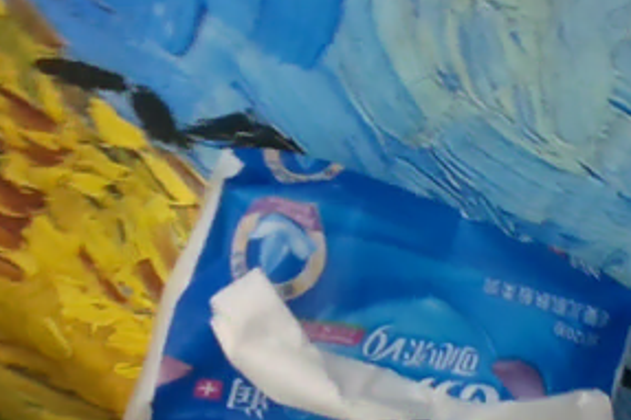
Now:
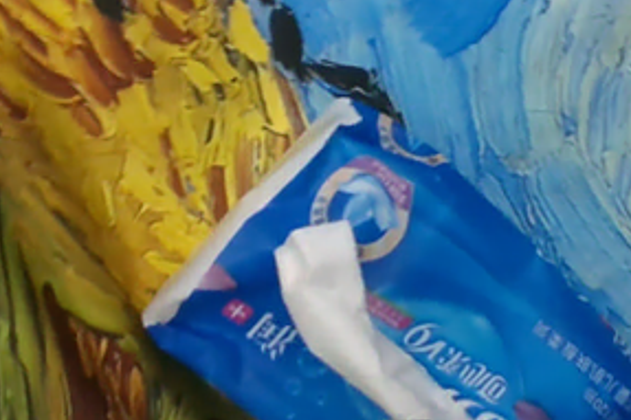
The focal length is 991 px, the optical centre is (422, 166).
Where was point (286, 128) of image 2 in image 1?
[192, 198]
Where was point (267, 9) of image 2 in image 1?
[124, 96]
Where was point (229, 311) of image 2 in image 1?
[201, 391]
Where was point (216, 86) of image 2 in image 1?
[109, 188]
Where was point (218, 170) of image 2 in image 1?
[146, 263]
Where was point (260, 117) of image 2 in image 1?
[163, 198]
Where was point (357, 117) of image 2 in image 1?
[239, 164]
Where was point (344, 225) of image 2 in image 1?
[256, 273]
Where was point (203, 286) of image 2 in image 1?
[163, 381]
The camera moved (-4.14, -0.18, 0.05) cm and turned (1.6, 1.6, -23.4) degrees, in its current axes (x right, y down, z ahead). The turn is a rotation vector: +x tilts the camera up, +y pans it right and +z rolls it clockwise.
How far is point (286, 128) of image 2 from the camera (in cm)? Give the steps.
In image 1: (192, 198)
Lens distortion: small
With the camera's turn undone = (192, 198) rotated by (-1.6, -1.6, 23.4) degrees = (164, 125)
Shift in x = 164 − 286 = -122 px
Pixels from centre = 164 − 422 = -258 px
Depth = (focal length × move right − pixels from centre × move ahead) / shift = (991 × (-4.14) − (-258) × 0.05) / (-122) = (-4102.74 − (-12.9)) / (-122) = -4089.84 / (-122) = 33.5 cm
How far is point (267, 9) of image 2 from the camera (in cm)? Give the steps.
In image 1: (124, 96)
Lens distortion: small
With the camera's turn undone = (124, 96) rotated by (-1.6, -1.6, 23.4) degrees = (143, 4)
Shift in x = 143 − 267 = -124 px
Pixels from centre = 143 − 422 = -279 px
Depth = (focal length × move right − pixels from centre × move ahead) / shift = (991 × (-4.14) − (-279) × 0.05) / (-124) = (-4102.74 − (-13.95)) / (-124) = -4088.79 / (-124) = 33.0 cm
